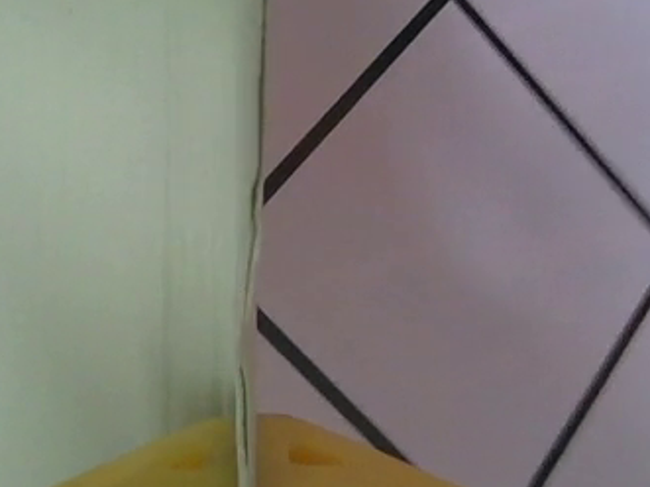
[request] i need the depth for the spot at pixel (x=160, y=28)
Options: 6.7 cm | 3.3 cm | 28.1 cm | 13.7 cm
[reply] 13.7 cm
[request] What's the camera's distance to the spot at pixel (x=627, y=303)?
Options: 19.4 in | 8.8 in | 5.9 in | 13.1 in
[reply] 8.8 in
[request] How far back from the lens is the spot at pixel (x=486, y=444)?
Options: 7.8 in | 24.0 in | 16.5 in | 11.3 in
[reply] 7.8 in
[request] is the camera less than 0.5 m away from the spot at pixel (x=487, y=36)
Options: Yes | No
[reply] Yes
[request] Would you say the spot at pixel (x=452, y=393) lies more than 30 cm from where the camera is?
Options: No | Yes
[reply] No
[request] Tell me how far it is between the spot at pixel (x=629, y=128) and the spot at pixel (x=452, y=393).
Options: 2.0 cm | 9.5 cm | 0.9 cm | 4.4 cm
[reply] 9.5 cm
